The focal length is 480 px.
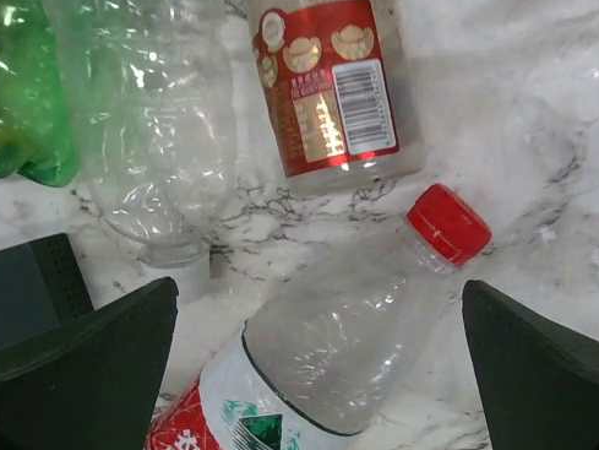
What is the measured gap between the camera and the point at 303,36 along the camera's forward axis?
6.60 inches

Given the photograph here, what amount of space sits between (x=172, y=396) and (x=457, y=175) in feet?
0.638

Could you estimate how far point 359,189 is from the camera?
0.741 ft

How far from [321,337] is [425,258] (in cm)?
5.2

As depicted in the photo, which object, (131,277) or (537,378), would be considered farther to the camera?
(131,277)

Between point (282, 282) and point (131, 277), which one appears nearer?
point (282, 282)

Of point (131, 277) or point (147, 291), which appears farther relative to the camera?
point (131, 277)

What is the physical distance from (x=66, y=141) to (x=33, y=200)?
81 mm

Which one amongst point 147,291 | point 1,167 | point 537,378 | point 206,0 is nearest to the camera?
point 537,378

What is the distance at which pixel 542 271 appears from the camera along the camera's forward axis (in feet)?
0.688

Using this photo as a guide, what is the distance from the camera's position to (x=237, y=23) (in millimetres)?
226

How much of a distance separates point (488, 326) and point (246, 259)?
0.148 m

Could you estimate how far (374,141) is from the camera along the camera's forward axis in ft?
0.555

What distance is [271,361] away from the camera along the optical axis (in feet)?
0.633

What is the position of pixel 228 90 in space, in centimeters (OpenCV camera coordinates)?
(-3.3, -6.4, 23.2)

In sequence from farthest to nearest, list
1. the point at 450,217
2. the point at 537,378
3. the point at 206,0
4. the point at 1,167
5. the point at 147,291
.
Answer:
the point at 206,0 → the point at 1,167 → the point at 450,217 → the point at 147,291 → the point at 537,378

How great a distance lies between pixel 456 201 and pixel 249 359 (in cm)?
10.5

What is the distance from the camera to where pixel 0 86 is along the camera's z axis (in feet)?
0.640

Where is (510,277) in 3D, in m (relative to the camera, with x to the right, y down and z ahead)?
(0.097, 0.024, 0.214)

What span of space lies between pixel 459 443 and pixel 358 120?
0.172 metres

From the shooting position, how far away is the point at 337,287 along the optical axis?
0.225 m

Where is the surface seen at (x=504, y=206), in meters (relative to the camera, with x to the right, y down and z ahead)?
(0.092, -0.008, 0.209)

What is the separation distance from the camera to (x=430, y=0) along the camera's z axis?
0.665ft
